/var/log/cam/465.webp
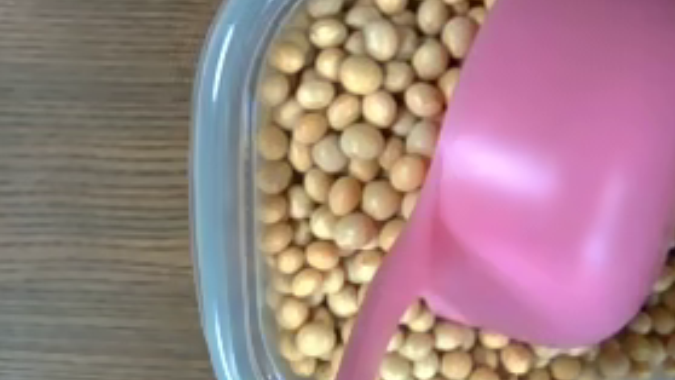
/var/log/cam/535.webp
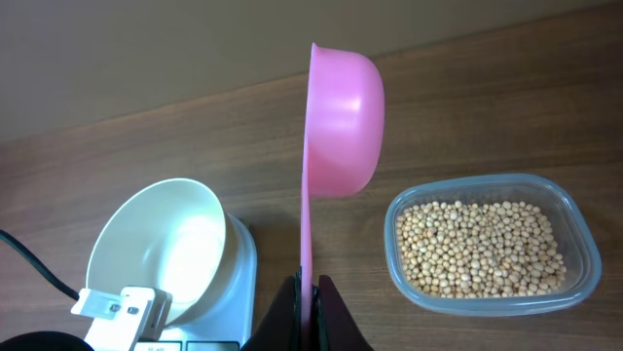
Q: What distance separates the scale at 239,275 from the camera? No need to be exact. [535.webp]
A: Roughly 36 cm.
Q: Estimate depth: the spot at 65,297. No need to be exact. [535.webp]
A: Roughly 46 cm.
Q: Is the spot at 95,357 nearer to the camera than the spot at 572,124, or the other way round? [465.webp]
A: The spot at 572,124.
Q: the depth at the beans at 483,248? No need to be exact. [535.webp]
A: Roughly 29 cm.
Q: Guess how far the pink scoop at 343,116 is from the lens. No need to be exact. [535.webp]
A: Roughly 11 cm.
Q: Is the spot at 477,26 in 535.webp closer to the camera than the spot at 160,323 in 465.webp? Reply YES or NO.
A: NO.
